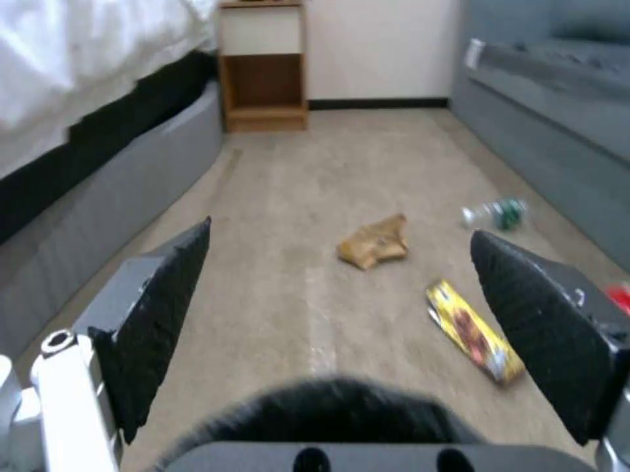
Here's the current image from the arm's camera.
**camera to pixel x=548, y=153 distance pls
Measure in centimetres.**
99.4

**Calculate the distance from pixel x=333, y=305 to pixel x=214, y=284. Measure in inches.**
11.0

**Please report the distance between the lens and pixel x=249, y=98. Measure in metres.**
1.815

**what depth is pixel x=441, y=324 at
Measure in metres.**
0.640

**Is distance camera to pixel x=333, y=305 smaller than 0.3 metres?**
No

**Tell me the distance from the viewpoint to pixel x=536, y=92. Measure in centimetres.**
103.2

